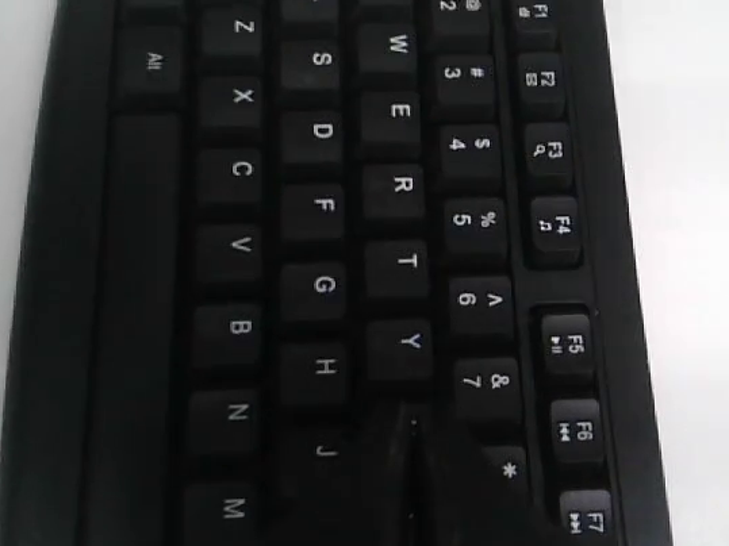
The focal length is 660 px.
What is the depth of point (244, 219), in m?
0.157
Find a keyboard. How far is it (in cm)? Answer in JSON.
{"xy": [311, 210], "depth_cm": 15.6}
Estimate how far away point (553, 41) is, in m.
0.171
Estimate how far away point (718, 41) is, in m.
0.198
